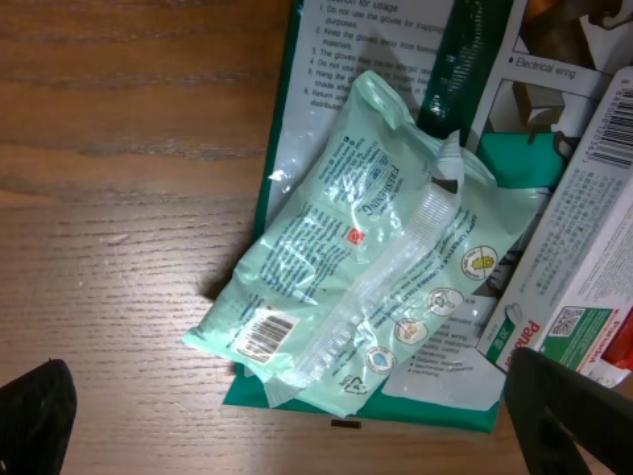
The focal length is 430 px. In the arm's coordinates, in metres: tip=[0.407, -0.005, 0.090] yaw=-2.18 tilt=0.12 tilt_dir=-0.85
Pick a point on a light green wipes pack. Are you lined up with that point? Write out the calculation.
Light green wipes pack: pixel (394, 230)
Spot straight below the gripper: (276, 268)
Error right in the picture ≈ 0.041 m
Error up in the picture ≈ 0.019 m
Picture right, in the arm's axes = (cos(yaw), sin(yaw)) = (cos(-2.18), sin(-2.18)) = (-0.572, -0.820)
Picture up, in the arm's axes = (-sin(yaw), cos(yaw)) = (0.820, -0.572)
Move = error right * picture right + error up * picture up = 0.041 * (-0.572, -0.820) + 0.019 * (0.820, -0.572) = (-0.008, -0.044) m
Goal = tip + move = (0.407, -0.005) + (-0.008, -0.044) = (0.399, -0.049) m
Length of the move = sqrt((-0.008)^2 + (-0.044)^2) = 0.045 m
Lined up (within 0.02 m)? 0.045 >= 0.02, so no
